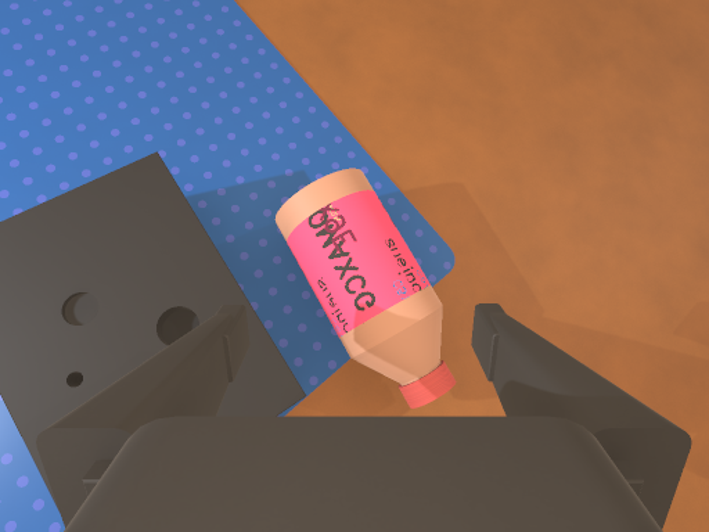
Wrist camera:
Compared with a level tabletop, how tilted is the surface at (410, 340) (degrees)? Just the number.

35

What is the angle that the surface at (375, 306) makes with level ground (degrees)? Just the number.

21

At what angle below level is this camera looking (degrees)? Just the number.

73

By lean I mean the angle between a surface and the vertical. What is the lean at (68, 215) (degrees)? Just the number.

90

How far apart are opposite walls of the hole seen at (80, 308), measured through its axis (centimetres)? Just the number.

1.6

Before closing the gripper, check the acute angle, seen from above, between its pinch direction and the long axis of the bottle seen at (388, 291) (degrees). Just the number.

60

